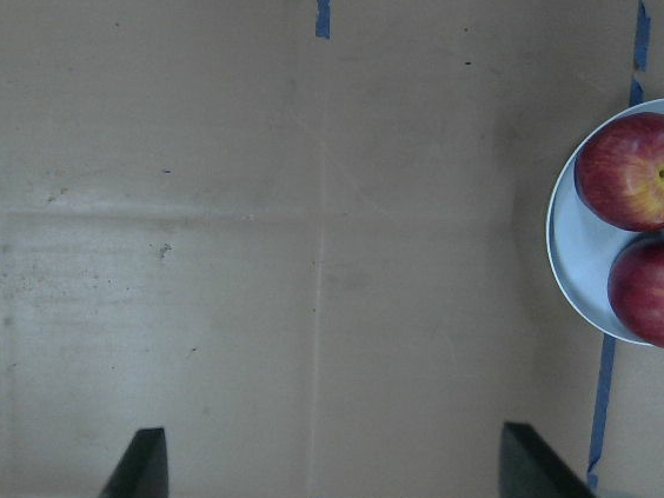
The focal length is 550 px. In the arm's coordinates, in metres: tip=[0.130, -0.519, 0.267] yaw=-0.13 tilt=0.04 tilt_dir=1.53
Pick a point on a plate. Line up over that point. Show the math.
Plate: at (584, 246)
Where the gripper would land: (309, 294)
Offset right in the picture: about 0.209 m
Offset up in the picture: about 0.034 m
Picture right, in the arm's axes = (cos(yaw), sin(yaw)) = (cos(-0.13), sin(-0.13)) = (0.992, -0.130)
Picture up, in the arm's axes = (-sin(yaw), cos(yaw)) = (0.130, 0.992)
Move = offset right * picture right + offset up * picture up = 0.209 * (0.992, -0.130) + 0.034 * (0.130, 0.992) = (0.212, 0.007) m
Goal = tip + move = (0.130, -0.519) + (0.212, 0.007) = (0.342, -0.512) m
Distance to move = sqrt(0.212^2 + 0.007^2) = 0.212 m
Lined up already (within 0.02 m)? 0.212 >= 0.02, so no
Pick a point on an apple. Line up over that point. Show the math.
Apple: at (621, 159)
Where the gripper would land: (309, 294)
Offset right in the picture: about 0.199 m
Offset up in the picture: about 0.095 m
Picture right, in the arm's axes = (cos(yaw), sin(yaw)) = (cos(-0.13), sin(-0.13)) = (0.992, -0.130)
Picture up, in the arm's axes = (-sin(yaw), cos(yaw)) = (0.130, 0.992)
Move = offset right * picture right + offset up * picture up = 0.199 * (0.992, -0.130) + 0.095 * (0.130, 0.992) = (0.210, 0.068) m
Goal = tip + move = (0.130, -0.519) + (0.210, 0.068) = (0.340, -0.451) m
Distance to move = sqrt(0.210^2 + 0.068^2) = 0.221 m
Lined up already (within 0.02 m)? 0.221 >= 0.02, so no
